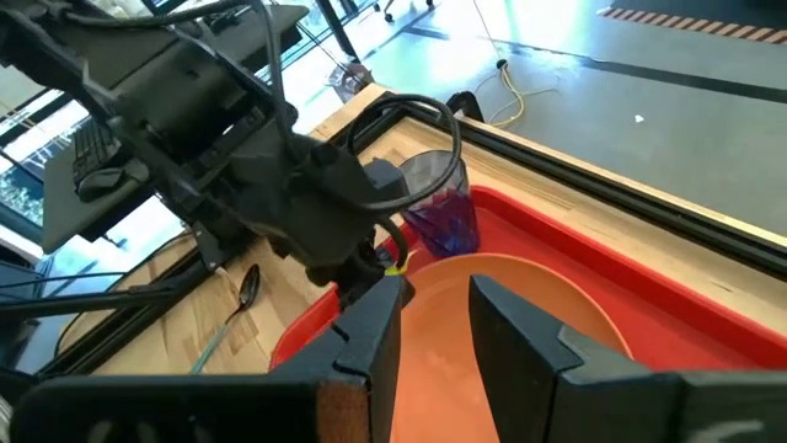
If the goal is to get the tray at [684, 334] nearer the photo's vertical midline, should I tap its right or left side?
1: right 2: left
1
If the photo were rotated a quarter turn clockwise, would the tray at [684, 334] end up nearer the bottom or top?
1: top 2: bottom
2
